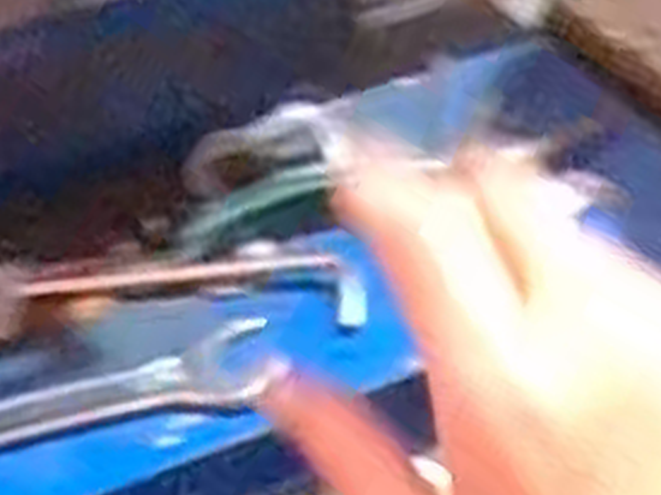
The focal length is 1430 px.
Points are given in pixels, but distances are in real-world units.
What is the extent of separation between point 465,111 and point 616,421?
1.155 ft

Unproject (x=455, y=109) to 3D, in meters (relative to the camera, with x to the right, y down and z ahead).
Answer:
(0.054, -0.059, 0.611)

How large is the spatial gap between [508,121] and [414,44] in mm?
72

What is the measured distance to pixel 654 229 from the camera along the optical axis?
54.0 cm

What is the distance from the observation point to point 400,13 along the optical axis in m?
0.64

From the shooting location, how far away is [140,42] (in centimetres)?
50.2

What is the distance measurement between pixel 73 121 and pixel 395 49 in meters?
0.19

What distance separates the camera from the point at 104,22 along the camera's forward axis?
0.49 meters

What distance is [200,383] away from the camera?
499 millimetres

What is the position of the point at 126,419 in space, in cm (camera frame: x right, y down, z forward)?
(-6.8, 5.7, 48.5)

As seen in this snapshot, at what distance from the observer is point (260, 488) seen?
495 mm

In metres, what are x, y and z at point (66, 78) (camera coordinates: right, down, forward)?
(-0.092, -0.059, 0.498)

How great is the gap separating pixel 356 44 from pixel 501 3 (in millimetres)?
79

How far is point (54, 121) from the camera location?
1.664 feet

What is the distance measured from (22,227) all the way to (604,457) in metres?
0.31

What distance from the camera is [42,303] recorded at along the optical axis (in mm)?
536

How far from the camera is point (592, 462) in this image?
0.891 feet

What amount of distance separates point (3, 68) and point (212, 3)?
77mm
